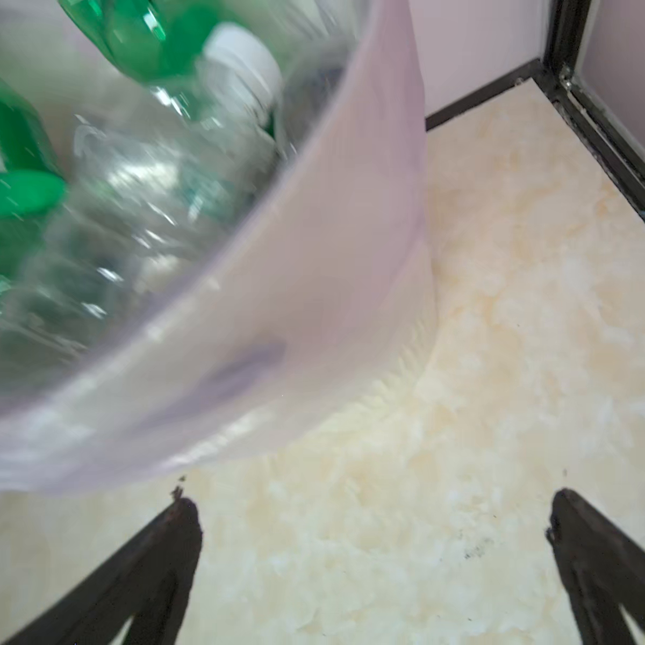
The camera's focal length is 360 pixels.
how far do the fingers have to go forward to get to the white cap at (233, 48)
The white cap at (233, 48): 123 millimetres.
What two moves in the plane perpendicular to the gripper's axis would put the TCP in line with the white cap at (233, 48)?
You'd move 58 millimetres to the left and 110 millimetres up.
